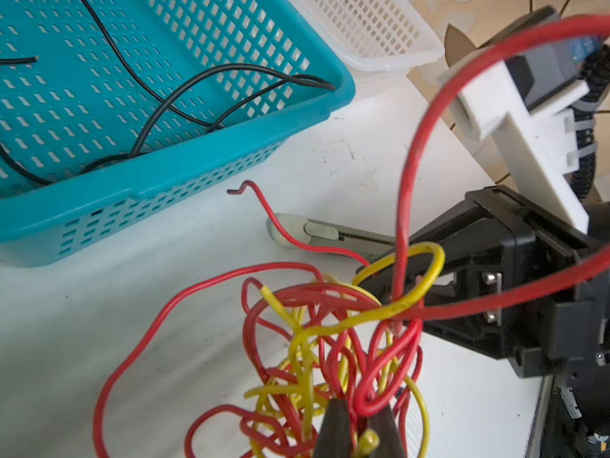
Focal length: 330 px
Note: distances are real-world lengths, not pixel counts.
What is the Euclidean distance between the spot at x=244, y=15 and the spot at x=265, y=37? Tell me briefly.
About 0.026m apart.

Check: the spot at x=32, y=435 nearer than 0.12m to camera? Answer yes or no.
No.

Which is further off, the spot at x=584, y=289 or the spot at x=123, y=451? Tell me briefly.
The spot at x=123, y=451 is further.

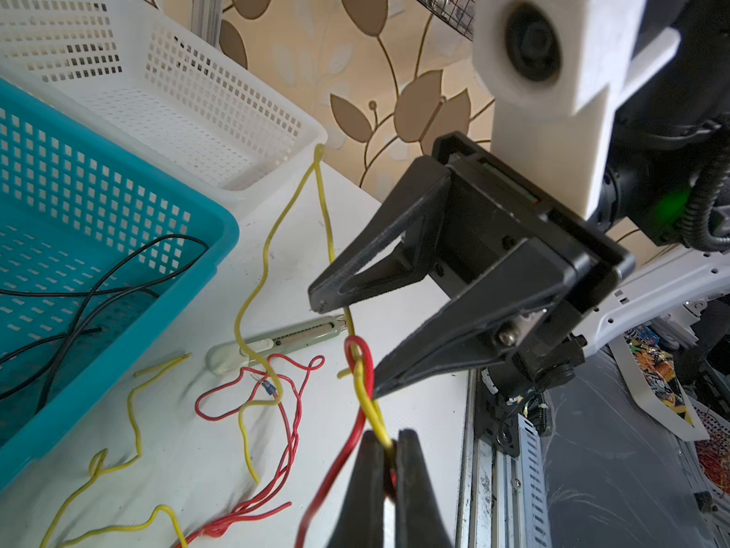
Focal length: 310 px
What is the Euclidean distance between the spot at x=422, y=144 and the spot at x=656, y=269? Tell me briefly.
About 0.443m apart.

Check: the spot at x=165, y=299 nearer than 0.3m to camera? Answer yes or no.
Yes.

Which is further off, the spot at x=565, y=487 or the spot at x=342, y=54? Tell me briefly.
The spot at x=342, y=54 is further.

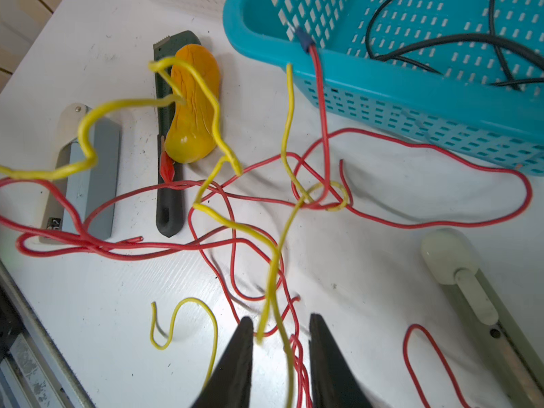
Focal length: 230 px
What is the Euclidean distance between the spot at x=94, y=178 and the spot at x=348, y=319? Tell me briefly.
About 0.287m apart.

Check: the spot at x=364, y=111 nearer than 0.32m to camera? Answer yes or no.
Yes.

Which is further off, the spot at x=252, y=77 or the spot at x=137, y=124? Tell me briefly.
The spot at x=137, y=124 is further.

